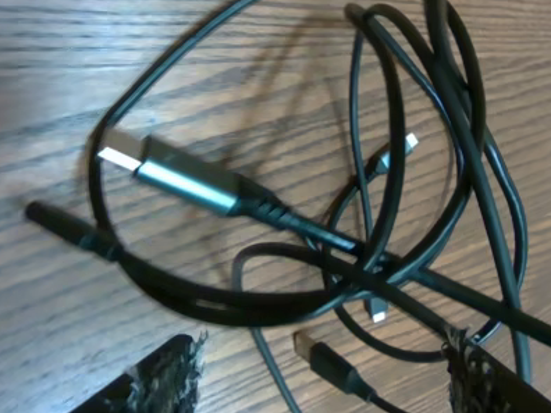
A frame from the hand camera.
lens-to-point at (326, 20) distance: 21 centimeters
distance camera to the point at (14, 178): 16 centimeters
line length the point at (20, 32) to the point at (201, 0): 6 centimeters
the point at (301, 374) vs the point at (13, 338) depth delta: 6 centimeters
